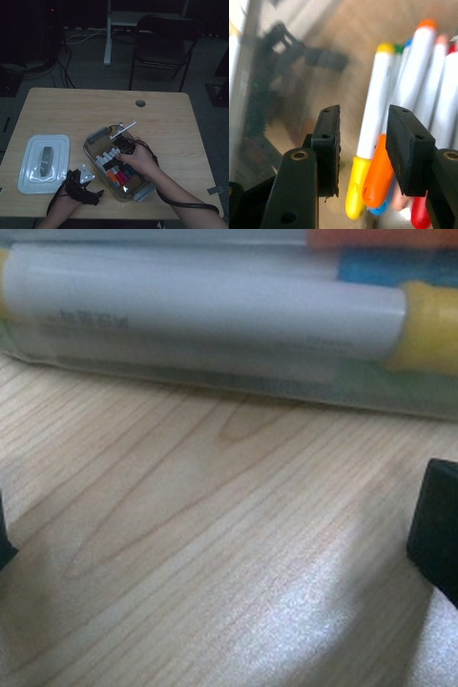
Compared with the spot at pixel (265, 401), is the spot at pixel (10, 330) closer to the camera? yes
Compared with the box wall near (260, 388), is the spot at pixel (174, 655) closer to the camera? yes
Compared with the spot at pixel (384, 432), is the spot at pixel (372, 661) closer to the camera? yes
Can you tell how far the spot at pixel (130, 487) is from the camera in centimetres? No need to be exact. approximately 10 cm
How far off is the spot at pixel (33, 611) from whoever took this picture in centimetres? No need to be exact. approximately 9 cm
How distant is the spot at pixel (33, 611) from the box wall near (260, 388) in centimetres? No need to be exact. approximately 8 cm
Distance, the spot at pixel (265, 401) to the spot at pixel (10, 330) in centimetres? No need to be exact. approximately 7 cm
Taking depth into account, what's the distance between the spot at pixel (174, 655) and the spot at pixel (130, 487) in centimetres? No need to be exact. approximately 4 cm
